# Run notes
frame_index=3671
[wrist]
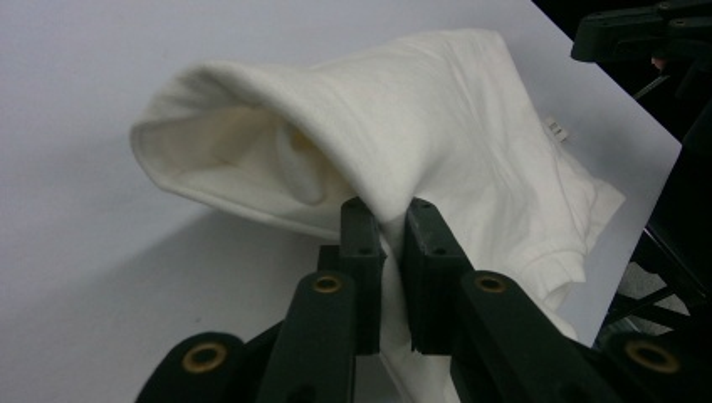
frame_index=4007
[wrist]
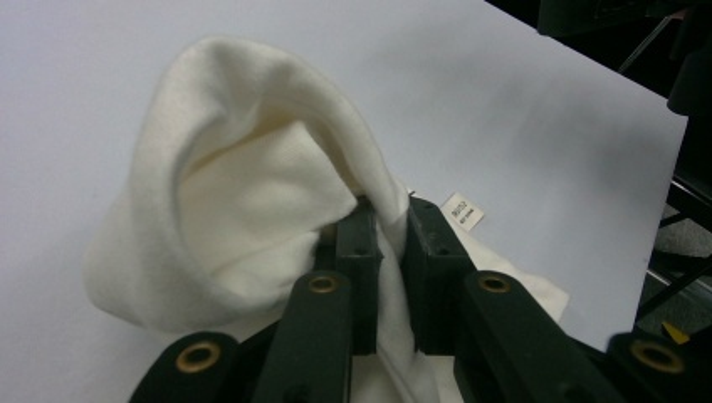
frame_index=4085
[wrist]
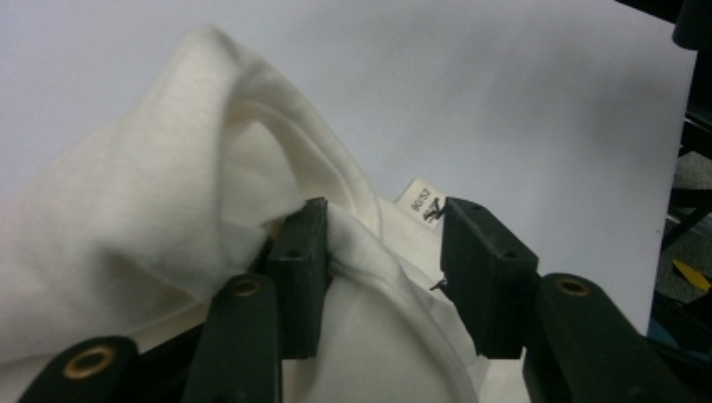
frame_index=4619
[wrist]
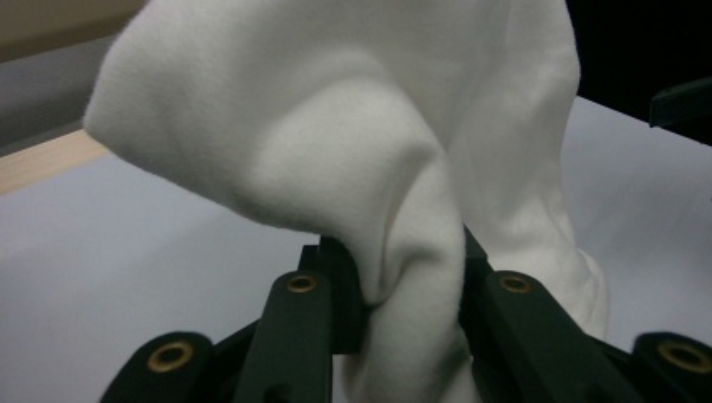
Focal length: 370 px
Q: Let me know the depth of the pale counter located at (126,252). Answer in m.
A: 0.269
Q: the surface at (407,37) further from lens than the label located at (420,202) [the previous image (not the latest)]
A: Yes
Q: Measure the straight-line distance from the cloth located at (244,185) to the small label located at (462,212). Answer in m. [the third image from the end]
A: 0.158
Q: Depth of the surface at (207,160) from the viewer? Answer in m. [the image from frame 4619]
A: 0.069
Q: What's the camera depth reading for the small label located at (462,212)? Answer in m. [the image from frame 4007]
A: 0.223
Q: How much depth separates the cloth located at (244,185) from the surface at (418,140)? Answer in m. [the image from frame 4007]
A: 0.154
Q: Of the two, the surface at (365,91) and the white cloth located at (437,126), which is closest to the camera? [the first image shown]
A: surface at (365,91)
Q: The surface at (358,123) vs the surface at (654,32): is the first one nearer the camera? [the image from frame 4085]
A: Yes
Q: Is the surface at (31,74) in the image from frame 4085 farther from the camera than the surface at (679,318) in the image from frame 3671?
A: No
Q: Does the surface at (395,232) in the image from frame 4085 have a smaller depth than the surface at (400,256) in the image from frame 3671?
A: No
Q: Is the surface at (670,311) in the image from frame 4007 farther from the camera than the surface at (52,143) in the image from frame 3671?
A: Yes
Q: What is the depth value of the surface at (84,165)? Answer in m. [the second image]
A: 0.190
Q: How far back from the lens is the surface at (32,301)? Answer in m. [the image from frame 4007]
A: 0.152
